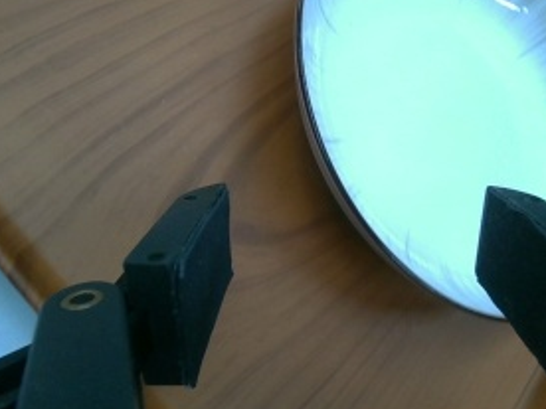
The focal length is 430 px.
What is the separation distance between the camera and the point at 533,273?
7.8 cm

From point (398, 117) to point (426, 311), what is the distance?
0.271 feet

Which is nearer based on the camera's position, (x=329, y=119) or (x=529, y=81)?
(x=329, y=119)

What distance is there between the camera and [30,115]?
131 millimetres

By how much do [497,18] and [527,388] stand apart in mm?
180

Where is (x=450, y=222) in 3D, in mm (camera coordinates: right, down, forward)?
(77, 8, 180)

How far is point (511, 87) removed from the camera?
0.697ft

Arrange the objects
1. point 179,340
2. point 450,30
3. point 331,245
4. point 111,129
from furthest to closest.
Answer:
point 450,30 > point 331,245 > point 111,129 > point 179,340

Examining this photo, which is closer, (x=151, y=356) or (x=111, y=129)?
(x=151, y=356)

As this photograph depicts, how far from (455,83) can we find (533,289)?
0.486ft

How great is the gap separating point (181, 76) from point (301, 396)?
116mm

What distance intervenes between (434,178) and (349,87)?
2.16 inches

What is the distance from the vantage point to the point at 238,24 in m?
0.165

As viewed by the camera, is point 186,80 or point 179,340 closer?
point 179,340

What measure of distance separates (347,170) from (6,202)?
108 mm

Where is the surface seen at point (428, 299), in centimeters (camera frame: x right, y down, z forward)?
(6.4, 3.9, 17.2)

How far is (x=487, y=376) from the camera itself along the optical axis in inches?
6.92

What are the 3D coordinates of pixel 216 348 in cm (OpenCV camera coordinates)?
(-1.7, 4.5, 13.6)

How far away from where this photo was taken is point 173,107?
148 millimetres

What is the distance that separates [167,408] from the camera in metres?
0.126

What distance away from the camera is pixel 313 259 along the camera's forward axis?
0.156 metres

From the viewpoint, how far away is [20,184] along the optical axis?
12.6cm

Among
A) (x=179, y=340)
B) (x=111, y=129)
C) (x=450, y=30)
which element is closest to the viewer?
(x=179, y=340)
